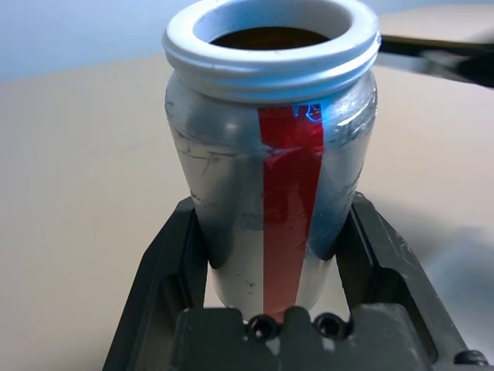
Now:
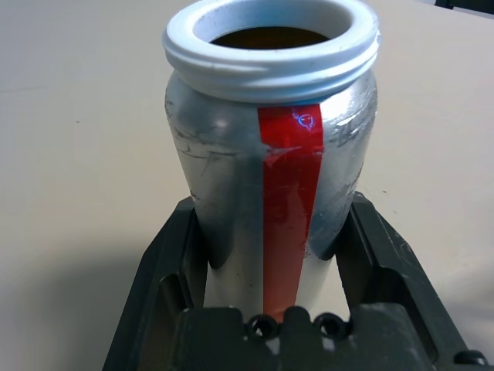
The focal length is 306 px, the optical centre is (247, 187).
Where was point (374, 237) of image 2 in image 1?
on the gripper
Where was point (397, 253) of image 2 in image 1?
on the gripper
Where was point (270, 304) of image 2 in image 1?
moved
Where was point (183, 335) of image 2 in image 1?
on the gripper
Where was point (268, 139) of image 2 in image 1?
moved
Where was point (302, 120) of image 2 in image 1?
moved
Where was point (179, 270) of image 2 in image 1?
on the gripper
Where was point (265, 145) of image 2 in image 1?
moved
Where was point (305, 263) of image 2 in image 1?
on the gripper
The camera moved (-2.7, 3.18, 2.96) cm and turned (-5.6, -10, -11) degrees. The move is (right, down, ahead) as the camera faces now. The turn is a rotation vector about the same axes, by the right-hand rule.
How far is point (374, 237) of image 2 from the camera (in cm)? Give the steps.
Same point in image 1: it moves with the camera, so can't triangulate
Depth: about 8.3 cm
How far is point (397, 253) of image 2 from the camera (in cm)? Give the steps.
Same point in image 1: it moves with the camera, so can't triangulate
Depth: about 7.8 cm
